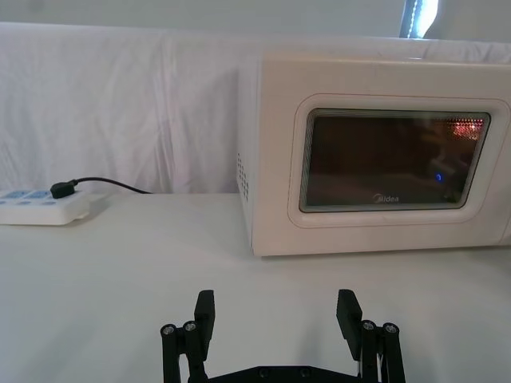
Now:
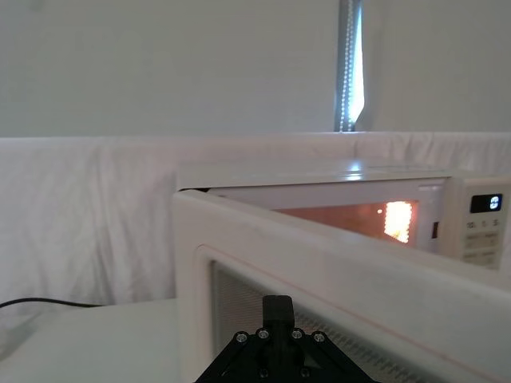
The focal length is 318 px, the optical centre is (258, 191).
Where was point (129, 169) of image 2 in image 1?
[191, 64]
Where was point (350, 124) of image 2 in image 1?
[417, 36]
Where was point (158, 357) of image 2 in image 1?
[221, 232]
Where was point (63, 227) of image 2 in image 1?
[129, 119]
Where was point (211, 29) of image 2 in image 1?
out of view
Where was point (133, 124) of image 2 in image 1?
[190, 25]
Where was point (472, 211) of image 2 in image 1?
out of view
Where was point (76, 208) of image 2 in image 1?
[140, 101]
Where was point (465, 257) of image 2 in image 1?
out of view
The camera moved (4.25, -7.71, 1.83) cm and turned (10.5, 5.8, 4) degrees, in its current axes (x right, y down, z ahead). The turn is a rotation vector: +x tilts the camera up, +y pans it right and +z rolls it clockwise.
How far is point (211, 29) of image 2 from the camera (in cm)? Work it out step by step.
In image 1: out of view, so can't triangulate
Depth ≈ 79.2 cm
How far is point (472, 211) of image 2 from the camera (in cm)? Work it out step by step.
In image 1: out of view, so can't triangulate
Depth ≈ 40.5 cm
